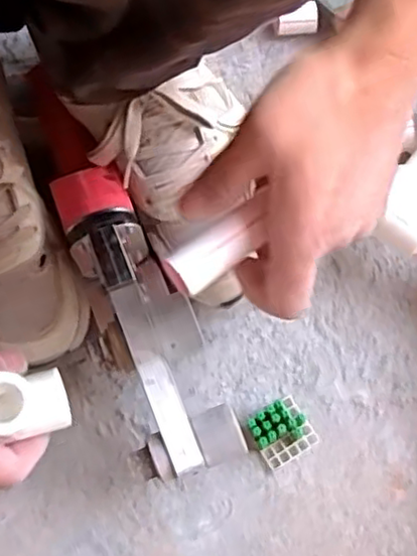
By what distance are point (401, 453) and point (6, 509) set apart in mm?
286

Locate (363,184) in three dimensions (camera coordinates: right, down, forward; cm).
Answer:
(7.8, -4.6, 33.7)

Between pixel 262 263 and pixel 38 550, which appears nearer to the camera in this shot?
pixel 262 263

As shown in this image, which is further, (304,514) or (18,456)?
(304,514)

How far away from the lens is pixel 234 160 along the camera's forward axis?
325mm

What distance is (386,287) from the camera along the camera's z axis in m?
0.515

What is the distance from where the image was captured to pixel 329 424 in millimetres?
474

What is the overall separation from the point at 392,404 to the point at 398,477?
0.175 ft

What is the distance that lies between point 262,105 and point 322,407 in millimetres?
249

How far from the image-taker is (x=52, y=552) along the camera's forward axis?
0.449 m

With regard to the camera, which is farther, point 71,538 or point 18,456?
point 71,538

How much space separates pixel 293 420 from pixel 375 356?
0.291ft

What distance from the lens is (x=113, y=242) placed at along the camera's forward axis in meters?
0.438

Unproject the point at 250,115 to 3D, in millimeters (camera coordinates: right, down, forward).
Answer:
(20, -74, 313)

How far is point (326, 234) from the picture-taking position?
0.334 metres

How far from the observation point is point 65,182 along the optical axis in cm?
47.1

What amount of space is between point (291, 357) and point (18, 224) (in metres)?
0.217

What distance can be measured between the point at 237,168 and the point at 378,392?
0.786 feet

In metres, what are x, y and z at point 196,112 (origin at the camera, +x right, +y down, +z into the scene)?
(-0.007, -0.110, 0.456)

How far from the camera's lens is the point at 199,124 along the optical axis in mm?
457

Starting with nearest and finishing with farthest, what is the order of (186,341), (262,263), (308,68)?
(308,68) → (262,263) → (186,341)

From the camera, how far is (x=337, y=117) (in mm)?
315

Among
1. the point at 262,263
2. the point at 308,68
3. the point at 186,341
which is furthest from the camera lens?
the point at 186,341
